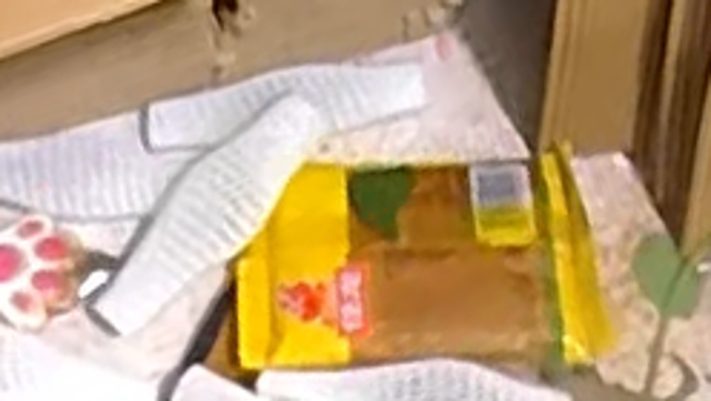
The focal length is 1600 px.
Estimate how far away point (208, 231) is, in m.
0.473
